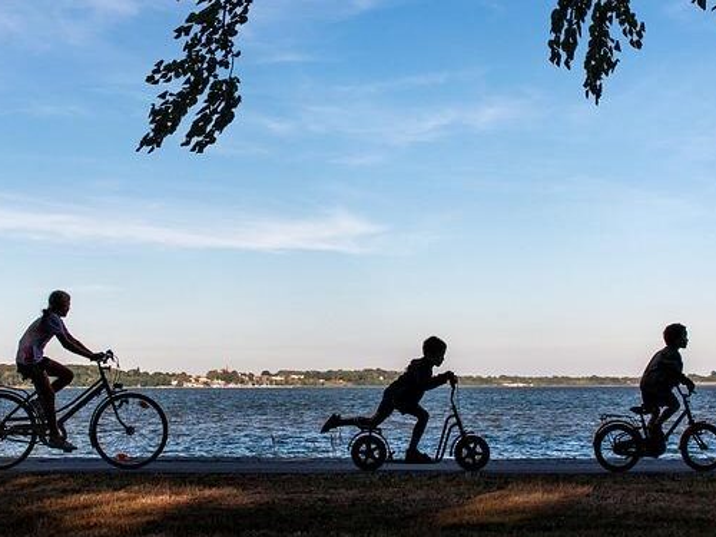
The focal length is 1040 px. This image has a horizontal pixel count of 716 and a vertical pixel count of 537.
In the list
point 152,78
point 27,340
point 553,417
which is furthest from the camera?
point 553,417

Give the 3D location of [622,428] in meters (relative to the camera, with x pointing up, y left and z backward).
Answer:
(-2.00, -3.30, -13.06)

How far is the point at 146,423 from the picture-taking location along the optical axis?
1226 cm

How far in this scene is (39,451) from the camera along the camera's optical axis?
89.5ft

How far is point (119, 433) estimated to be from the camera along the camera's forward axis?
12.8 metres

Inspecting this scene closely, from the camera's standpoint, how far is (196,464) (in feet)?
42.0

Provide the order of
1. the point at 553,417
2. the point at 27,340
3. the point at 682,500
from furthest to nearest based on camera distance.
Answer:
the point at 553,417 > the point at 27,340 > the point at 682,500

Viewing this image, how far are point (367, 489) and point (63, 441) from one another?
3.84 m

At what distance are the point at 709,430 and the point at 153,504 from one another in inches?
286

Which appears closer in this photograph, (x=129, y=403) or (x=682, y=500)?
(x=682, y=500)

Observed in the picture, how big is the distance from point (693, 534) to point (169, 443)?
1237 inches

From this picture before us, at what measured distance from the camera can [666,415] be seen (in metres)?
12.9

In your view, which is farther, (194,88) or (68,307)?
(68,307)

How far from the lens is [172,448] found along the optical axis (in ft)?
113

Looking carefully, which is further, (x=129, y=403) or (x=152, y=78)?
(x=129, y=403)

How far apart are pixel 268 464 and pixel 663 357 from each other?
5019 millimetres

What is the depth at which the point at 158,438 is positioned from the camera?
12493mm

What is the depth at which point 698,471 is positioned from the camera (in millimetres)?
12320

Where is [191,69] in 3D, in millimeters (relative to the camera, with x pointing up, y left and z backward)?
(1641, 1376, -8589)

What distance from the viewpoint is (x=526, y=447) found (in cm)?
3305

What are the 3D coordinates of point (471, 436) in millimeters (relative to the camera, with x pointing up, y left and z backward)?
(-2022, -1374, -12608)

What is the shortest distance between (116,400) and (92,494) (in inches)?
105

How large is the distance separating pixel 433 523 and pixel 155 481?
3.24 m
